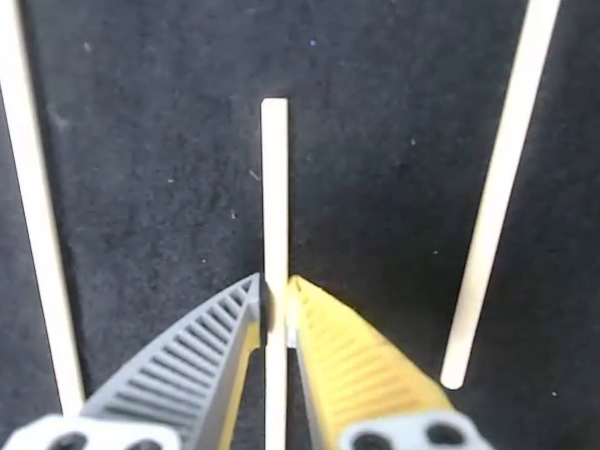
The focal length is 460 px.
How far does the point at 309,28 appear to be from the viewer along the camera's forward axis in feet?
0.317

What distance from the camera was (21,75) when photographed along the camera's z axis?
0.325 ft

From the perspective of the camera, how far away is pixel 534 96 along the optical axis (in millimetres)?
104

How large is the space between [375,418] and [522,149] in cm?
7.0

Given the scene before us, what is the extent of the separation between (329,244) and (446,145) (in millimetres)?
37

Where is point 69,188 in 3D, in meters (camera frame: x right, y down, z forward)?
(-0.056, -0.009, 0.110)

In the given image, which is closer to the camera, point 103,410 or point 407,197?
point 103,410

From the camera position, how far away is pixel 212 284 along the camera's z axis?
12.2cm

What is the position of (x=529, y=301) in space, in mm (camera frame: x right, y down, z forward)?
(61, 21, 125)

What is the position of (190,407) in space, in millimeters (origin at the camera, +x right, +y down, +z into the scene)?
(-20, 33, 84)

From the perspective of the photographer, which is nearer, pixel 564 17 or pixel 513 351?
pixel 564 17

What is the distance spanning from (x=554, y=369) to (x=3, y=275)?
153mm

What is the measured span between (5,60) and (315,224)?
0.259 feet

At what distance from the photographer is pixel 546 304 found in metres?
0.125

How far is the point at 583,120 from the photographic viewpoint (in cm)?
10.6

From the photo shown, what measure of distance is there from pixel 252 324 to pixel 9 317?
0.223 feet

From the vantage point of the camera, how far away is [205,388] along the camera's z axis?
0.291ft

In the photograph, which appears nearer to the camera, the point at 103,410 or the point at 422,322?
the point at 103,410

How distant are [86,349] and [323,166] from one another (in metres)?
0.084

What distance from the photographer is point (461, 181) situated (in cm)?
11.1

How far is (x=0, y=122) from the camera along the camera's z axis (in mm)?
103
